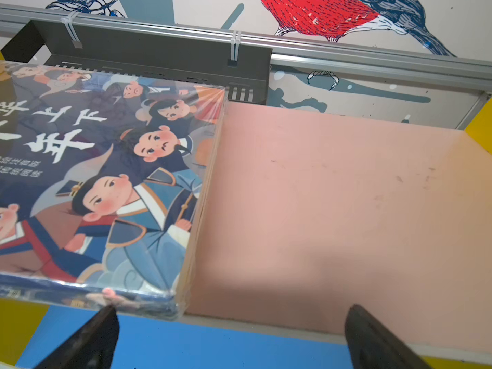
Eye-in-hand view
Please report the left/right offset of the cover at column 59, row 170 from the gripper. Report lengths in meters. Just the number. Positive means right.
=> -0.091
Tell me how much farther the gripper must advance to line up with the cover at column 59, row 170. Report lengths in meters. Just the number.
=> 0.053
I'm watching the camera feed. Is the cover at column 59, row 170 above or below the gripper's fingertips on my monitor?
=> above
